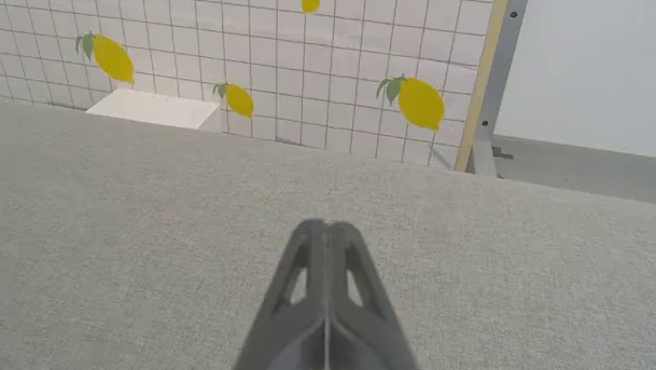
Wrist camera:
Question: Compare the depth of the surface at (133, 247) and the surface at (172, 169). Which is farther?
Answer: surface at (172, 169)

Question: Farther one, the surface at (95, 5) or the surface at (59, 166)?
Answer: surface at (95, 5)

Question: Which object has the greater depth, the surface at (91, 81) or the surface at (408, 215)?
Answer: surface at (91, 81)

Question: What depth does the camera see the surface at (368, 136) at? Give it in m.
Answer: 0.982

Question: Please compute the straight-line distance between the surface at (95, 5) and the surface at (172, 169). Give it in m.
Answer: 0.699

